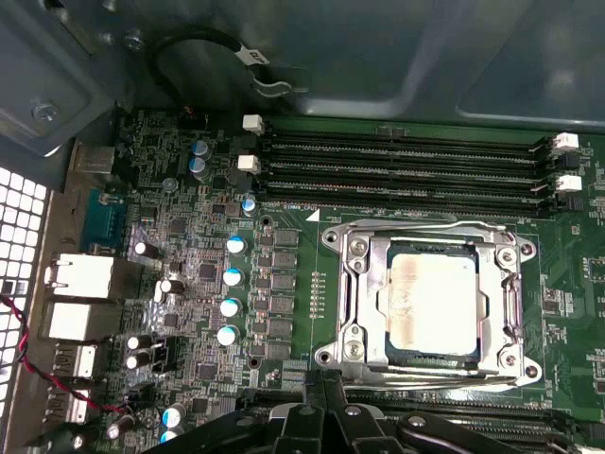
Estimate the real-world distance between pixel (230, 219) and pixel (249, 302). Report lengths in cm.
4.1 cm.

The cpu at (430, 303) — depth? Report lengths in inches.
6.7 in.

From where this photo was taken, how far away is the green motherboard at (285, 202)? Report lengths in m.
0.187 m.

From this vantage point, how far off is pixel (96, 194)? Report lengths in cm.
17.9 cm.

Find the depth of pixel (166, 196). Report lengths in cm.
18.9 cm.

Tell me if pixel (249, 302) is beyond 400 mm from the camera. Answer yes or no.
No.

